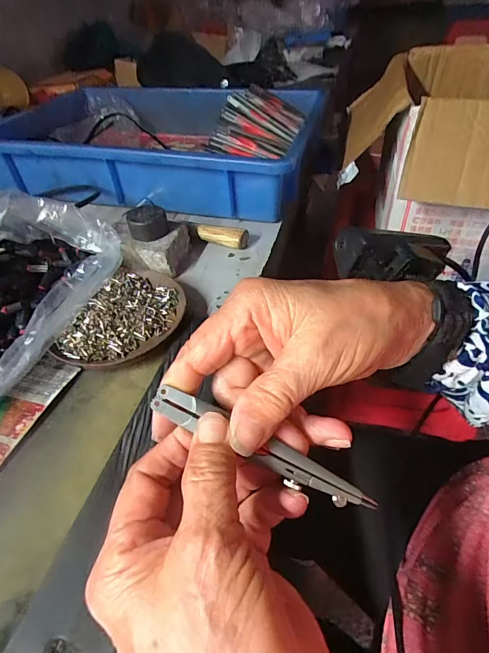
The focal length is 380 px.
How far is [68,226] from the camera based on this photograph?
35.8 cm

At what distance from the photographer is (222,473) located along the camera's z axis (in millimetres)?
147

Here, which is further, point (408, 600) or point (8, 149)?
point (8, 149)

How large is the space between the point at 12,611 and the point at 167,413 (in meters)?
0.122

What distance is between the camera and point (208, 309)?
0.338 meters

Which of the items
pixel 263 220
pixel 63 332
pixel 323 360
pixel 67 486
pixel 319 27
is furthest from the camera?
pixel 319 27

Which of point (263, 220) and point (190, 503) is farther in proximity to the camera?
point (263, 220)

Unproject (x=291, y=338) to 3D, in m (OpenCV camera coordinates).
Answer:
(0.022, 0.005, 0.173)

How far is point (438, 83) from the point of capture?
60.8cm

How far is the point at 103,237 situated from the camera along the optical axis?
0.366 meters

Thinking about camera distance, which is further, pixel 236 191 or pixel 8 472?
pixel 236 191

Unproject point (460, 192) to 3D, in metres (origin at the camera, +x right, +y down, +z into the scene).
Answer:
(0.229, -0.142, 0.398)

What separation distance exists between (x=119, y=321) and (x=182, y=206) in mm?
219

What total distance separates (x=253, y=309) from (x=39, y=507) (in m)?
0.172

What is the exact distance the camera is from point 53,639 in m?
0.166

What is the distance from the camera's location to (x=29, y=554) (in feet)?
0.654

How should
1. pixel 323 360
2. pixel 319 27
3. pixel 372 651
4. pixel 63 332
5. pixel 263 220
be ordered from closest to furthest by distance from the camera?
pixel 323 360 → pixel 63 332 → pixel 372 651 → pixel 263 220 → pixel 319 27

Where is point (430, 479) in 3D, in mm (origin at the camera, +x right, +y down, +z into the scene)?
(194, 159, 392)

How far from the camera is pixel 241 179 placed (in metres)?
0.403

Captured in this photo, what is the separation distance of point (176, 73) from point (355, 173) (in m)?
0.901

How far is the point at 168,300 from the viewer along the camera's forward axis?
326 mm

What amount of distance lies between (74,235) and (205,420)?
0.913 ft

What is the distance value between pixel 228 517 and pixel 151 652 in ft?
0.139
